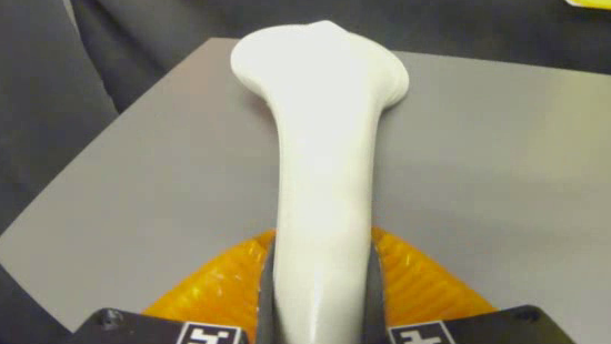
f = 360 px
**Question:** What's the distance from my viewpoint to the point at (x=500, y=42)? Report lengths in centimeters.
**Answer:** 37.8

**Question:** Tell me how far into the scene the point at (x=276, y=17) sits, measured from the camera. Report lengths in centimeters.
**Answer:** 45.5

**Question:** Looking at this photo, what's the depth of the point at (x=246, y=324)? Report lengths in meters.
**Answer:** 0.089

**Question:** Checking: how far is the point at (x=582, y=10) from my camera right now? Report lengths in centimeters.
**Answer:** 29.2

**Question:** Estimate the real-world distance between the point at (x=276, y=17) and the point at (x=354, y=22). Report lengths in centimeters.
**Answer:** 11.4

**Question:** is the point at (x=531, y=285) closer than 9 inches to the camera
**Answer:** Yes.

